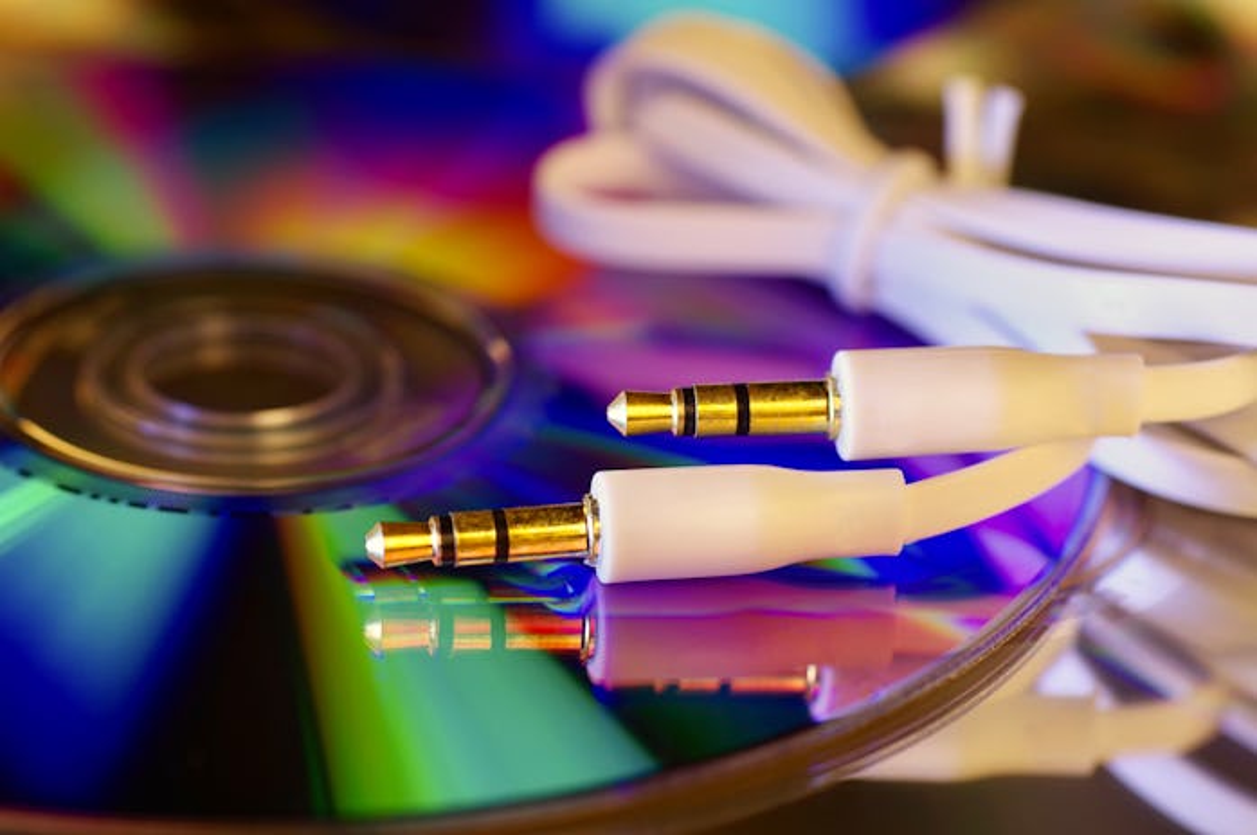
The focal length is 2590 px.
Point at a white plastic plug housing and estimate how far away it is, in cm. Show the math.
Position in the image: (742, 519)
Edge pixels: (602, 526), (901, 511)
Span in pixels = sqrt((901 - 602)**2 + (526 - 511)**2) = 299 px
Physical span ~ 1.8 cm
Distance = focal length * physical span / span in pixels = 2590 * 1.8 / 299 = 15.6 cm
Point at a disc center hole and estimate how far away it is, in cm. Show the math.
Position in the image: (242, 369)
Edge pixels: (135, 369), (355, 369)
Span in pixels = 355 - 135 = 220 px
Physical span ~ 1.6 cm
Distance = focal length * physical span / span in pixels = 2590 * 1.6 / 220 = 18.8 cm
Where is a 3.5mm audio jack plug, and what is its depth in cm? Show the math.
Position in the image: (913, 402)
Edge pixels: (607, 413), (1140, 391)
Span in pixels = sqrt((1140 - 607)**2 + (413 - 391)**2) = 533 px
Physical span ~ 3.1 cm
Distance = focal length * physical span / span in pixels = 2590 * 3.1 / 533 = 15.1 cm
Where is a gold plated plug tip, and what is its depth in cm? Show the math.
Position in the image: (490, 537)
Edge pixels: (366, 546), (596, 528)
Span in pixels = sqrt((596 - 366)**2 + (546 - 528)**2) = 231 px
Physical span ~ 1.3 cm
Distance = focal length * physical span / span in pixels = 2590 * 1.3 / 231 = 14.6 cm
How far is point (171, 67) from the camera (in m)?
0.230
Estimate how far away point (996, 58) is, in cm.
24.0
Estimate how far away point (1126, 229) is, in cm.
16.9
